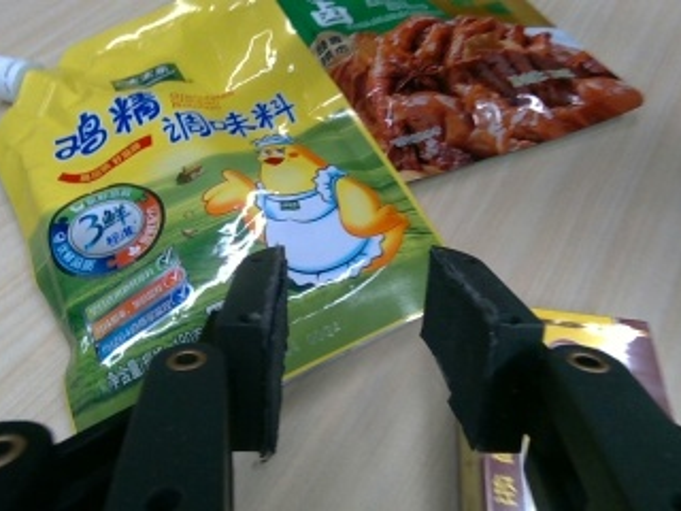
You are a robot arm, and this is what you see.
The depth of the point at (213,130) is 19 cm.
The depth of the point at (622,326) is 15 cm.
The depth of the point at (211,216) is 16 cm.
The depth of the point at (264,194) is 17 cm.
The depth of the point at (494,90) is 23 cm.
